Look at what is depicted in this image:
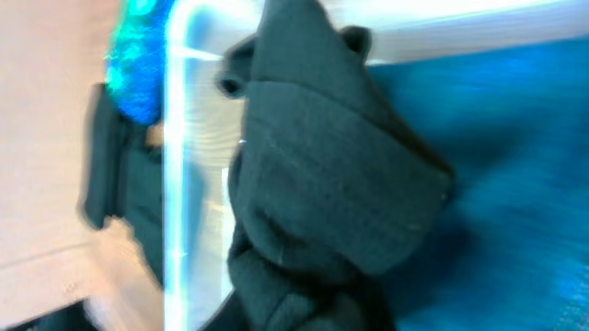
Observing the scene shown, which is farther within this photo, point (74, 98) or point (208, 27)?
point (74, 98)

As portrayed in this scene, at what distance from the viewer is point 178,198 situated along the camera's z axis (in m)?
0.18

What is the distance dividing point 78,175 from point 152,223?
41.1cm

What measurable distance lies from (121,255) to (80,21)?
0.52 meters

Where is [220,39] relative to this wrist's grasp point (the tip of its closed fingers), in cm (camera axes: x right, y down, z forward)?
(-4.2, -11.0, 8.3)

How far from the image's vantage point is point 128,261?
22.15 inches

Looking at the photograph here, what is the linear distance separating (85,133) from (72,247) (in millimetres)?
288

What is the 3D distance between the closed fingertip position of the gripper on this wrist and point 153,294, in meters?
0.50

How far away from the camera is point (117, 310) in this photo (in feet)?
2.00

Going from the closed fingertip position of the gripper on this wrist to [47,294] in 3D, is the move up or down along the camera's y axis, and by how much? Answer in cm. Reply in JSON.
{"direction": "down", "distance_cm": 28.2}

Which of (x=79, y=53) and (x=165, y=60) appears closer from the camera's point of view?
(x=165, y=60)

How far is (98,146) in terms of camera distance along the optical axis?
0.49m

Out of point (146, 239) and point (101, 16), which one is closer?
point (146, 239)

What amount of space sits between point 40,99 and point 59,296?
0.48m

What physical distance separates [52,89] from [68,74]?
0.05 meters

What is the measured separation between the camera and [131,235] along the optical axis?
54.8cm

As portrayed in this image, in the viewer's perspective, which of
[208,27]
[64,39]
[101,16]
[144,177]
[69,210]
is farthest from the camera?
[69,210]

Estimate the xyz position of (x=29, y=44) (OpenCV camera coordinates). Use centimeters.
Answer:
(-53.9, -24.6, 60.9)

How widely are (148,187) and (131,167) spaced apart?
53 mm

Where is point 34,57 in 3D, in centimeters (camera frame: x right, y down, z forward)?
(-53.8, -22.3, 61.8)

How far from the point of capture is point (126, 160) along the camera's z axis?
0.49 m

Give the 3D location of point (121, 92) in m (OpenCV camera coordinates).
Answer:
(-0.236, -0.099, 0.410)

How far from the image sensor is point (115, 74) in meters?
0.42

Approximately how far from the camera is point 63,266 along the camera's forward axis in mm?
730

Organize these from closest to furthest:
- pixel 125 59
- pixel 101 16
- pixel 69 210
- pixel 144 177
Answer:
pixel 125 59 → pixel 144 177 → pixel 101 16 → pixel 69 210

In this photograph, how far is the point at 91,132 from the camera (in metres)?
0.51
